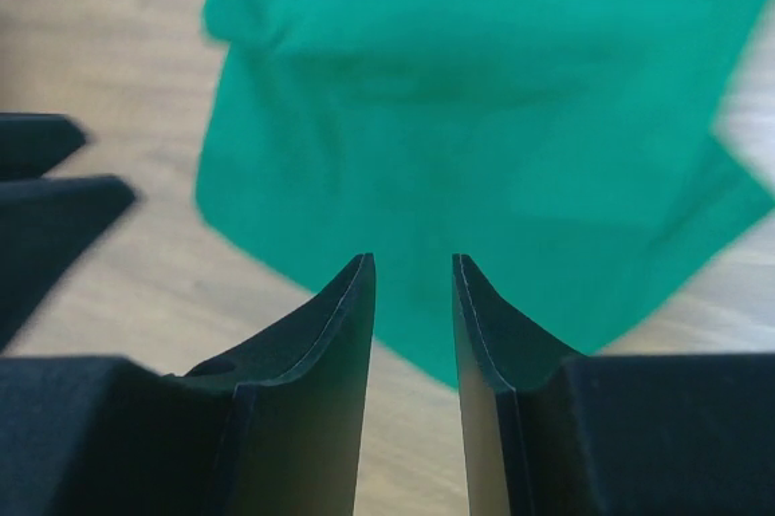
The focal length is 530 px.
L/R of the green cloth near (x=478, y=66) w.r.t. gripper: Right
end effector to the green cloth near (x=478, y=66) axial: 0.12m
